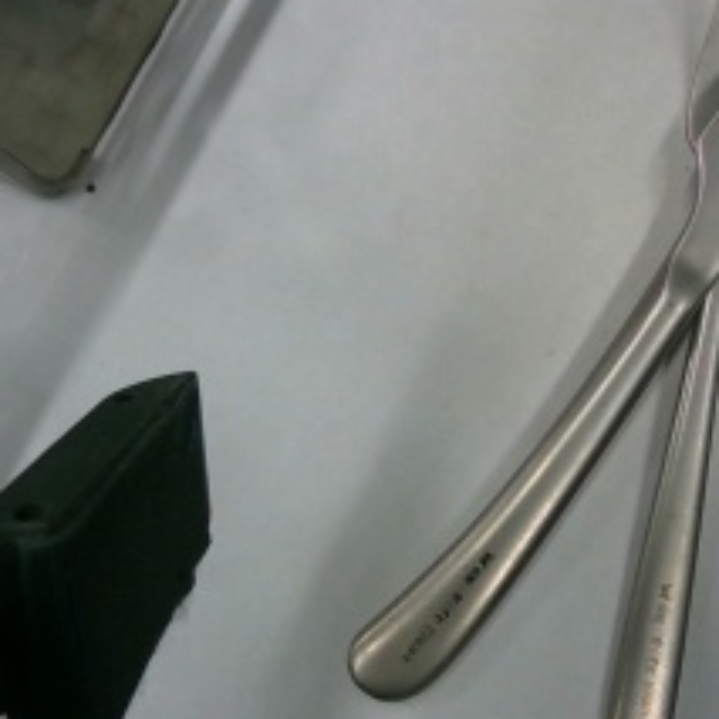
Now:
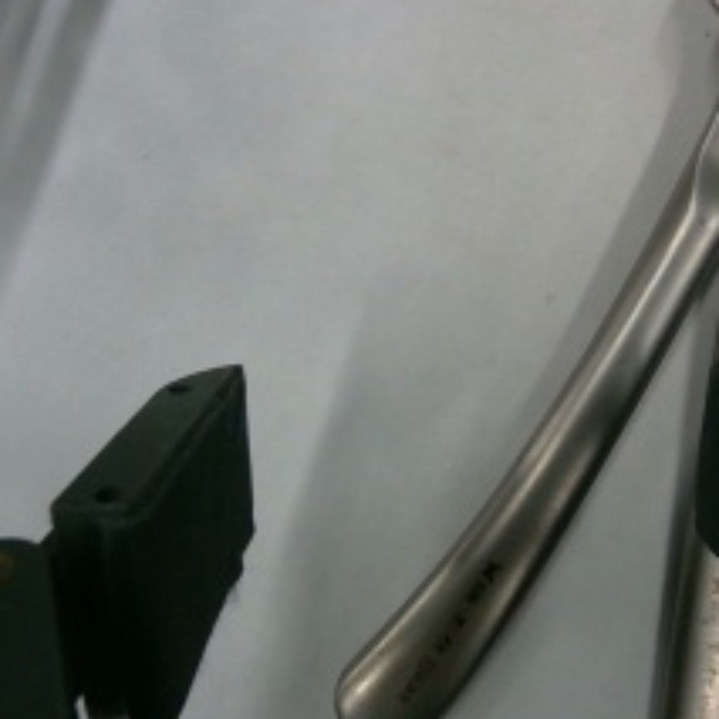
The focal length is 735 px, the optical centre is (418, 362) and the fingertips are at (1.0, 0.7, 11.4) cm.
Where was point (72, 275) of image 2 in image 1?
[175, 295]
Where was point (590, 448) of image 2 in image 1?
[573, 471]
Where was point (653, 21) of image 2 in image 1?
[646, 155]
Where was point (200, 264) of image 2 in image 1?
[278, 298]
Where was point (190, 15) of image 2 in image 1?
[295, 109]
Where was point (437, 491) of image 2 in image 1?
[448, 493]
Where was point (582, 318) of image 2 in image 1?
[573, 371]
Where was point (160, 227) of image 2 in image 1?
[250, 266]
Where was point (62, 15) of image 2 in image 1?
[195, 96]
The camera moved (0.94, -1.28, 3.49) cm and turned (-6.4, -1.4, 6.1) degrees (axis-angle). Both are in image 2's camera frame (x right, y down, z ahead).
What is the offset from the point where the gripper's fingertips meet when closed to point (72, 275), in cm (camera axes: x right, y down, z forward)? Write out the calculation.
In image 1: (175, 295)
Lens distortion: small
Corrected for the turn = (175, 295) rotated by (6.4, 1.4, -6.1) degrees = (181, 238)
Parallax in x = 181 - 72 = 109 px
Pixels from centre = 181 - 418 = -237 px
Depth = (focal length * move right - pixels from centre * move ahead) / parallax = (735 * 0.94 - (-237) * 3.49) / 109 = (690.9 - (-827.13)) / 109 = 1518.03 / 109 = 13.9 cm
Right of the camera = (x - centre x) * depth / focal length = (72 - 418) * 13.9 / 735 = -6.5 cm
Down from the camera = (y - centre y) * depth / focal length = (275 - 362) * 13.9 / 735 = -1.6 cm
From the fingertips = (right, down, depth) - fingertips = (-6.5, -1.6, 13.9) - (1.0, 0.7, 11.4) = (-7.5, -2.3, 2.5) cm
Would closing now pinch that exact spot? no
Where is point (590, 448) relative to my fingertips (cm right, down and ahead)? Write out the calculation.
In image 1: (573, 471)
Lens distortion: small
Corrected for the turn = (573, 471) rotated by (6.4, 1.4, -6.1) degrees = (597, 371)
Parallax in y = 371 - 448 = -77 px
Pixels from centre = 371 - 362 = 9 px
Depth = (focal length * move down - pixels from centre * move ahead) / parallax = (735 * (-1.28) - 9 * 3.49) / (-77) = (-940.8 - 31.41) / (-77) = -972.21 / (-77) = 12.6 cm
Right of the camera = (x - centre x) * depth / focal length = (590 - 418) * 12.6 / 735 = 2.9 cm
Down from the camera = (y - centre y) * depth / focal length = (448 - 362) * 12.6 / 735 = 1.5 cm
From the fingertips = (right, down, depth) - fingertips = (2.9, 1.5, 12.6) - (1.0, 0.7, 11.4) = (1.9, 0.8, 1.2) cm
Would closing now pinch that exact spot? maybe
